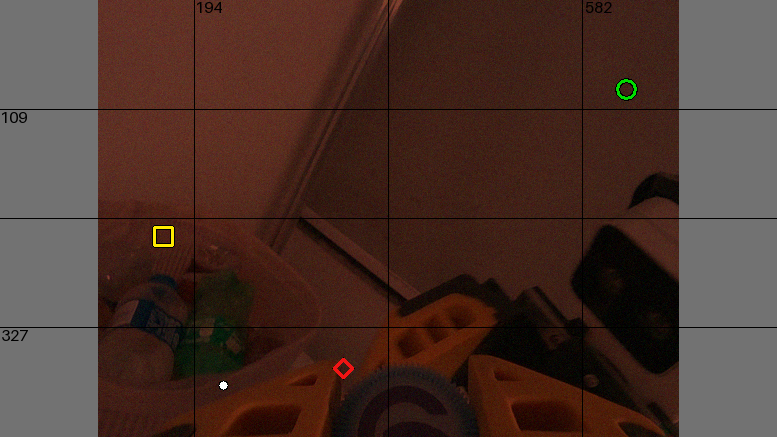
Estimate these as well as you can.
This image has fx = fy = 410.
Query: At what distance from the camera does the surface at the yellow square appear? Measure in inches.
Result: Approximately 18.9 in
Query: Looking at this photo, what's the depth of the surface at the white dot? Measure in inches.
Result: Approximately 11.7 in
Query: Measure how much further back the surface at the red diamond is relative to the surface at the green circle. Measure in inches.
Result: Approximately 11.9 in
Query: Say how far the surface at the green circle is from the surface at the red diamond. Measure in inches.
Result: Approximately 31.1 in
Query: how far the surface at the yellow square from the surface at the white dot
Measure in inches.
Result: Approximately 10.1 in
